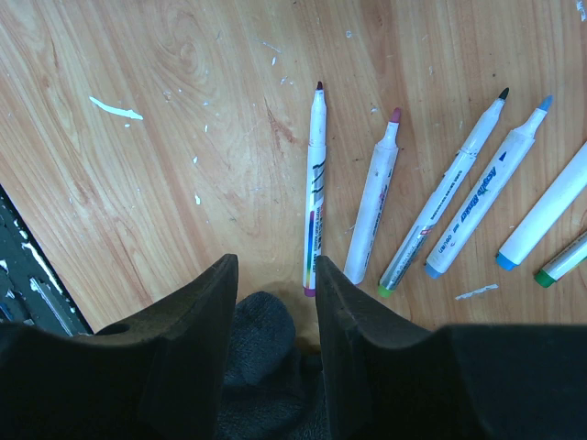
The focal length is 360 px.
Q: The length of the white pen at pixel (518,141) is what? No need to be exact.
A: roughly 111 millimeters
